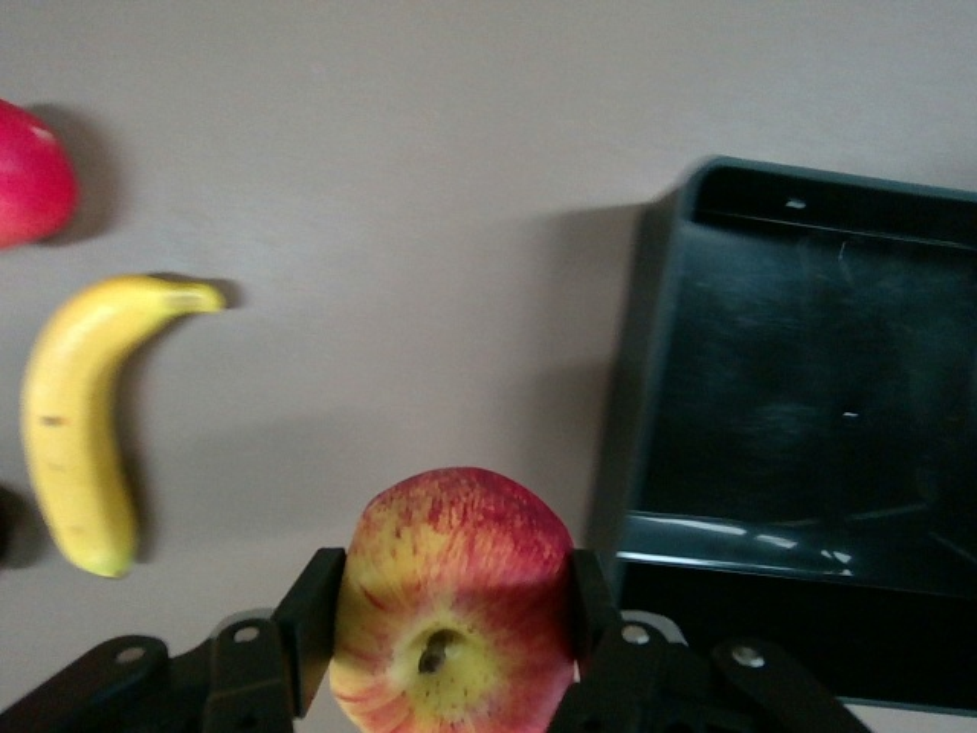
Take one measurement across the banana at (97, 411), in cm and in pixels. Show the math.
Physical size ≈ 16.1 cm
Endpoints: (53, 535), (147, 274)
Size in the image = sqrt((147 - 53)^2 + (535 - 274)^2) = 277 px
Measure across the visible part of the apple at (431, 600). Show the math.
Physical size ≈ 5.5 cm
Endpoints: (338, 600), (568, 600)
Size in the image = 568 - 338 = 230 px
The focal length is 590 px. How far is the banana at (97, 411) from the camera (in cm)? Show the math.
Distance = focal length * physical size / size in the image = 590 * 16.1 / 277 = 34.3 cm
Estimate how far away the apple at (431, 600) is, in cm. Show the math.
Distance = focal length * physical size / size in the image = 590 * 5.5 / 230 = 14.1 cm
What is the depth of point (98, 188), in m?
0.329
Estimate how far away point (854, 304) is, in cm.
34.7
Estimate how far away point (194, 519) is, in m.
0.372
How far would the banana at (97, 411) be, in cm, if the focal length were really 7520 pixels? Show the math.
Distance = focal length * physical size / size in the image = 7520 * 16.1 / 277 = 437.1 cm
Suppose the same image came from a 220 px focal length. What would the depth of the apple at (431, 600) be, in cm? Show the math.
Distance = focal length * physical size / size in the image = 220 * 5.5 / 230 = 5.3 cm
